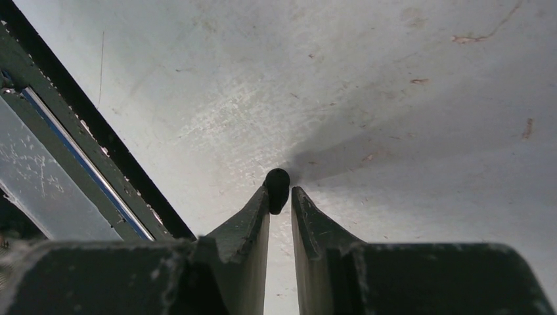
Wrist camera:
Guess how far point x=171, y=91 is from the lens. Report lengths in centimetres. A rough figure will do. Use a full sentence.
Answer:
The camera sees point x=171, y=91 at a depth of 17 cm.
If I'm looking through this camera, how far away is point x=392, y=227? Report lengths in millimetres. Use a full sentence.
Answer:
Point x=392, y=227 is at a depth of 141 mm.
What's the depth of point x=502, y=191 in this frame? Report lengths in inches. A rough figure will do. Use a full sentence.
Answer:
Point x=502, y=191 lies at roughly 4 in from the camera.
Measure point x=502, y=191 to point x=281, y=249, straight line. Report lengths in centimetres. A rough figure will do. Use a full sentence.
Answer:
The real-world distance between point x=502, y=191 and point x=281, y=249 is approximately 14 cm.
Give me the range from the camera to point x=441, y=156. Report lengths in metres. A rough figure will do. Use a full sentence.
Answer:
In this image, the depth of point x=441, y=156 is roughly 0.11 m.
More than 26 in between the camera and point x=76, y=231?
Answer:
no
